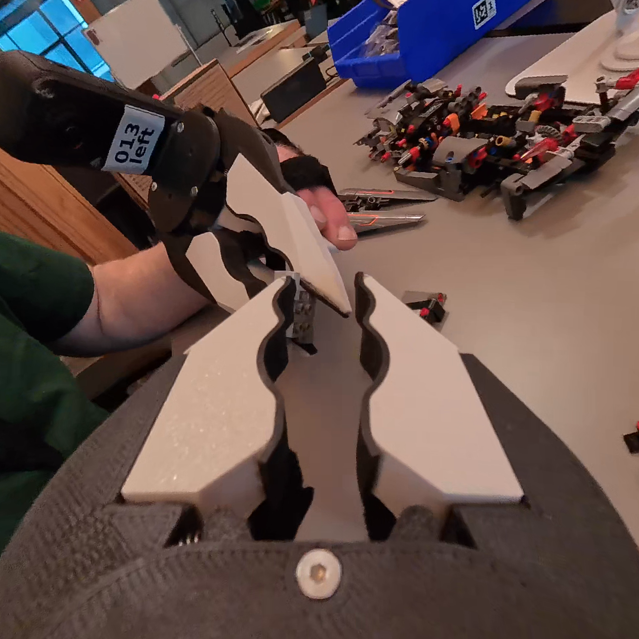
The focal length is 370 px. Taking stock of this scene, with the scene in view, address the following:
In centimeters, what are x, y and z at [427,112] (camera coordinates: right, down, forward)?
(11.1, -21.2, 37.8)

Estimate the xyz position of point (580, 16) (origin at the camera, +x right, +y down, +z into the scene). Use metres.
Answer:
(0.316, -0.366, 0.444)

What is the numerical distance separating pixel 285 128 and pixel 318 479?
0.702 metres

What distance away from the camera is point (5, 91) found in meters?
0.160

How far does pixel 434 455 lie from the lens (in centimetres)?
6.9

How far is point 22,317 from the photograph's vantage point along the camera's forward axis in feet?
1.207

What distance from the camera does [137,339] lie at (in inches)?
17.20

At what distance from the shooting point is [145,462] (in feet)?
0.224

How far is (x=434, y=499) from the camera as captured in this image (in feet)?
0.210

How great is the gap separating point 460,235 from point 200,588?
0.305 m

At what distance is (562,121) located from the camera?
0.299 metres

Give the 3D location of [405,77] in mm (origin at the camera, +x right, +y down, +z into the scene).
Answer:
(125, -350, 536)

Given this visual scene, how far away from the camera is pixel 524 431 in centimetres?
7.4

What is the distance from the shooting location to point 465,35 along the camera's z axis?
0.534 m
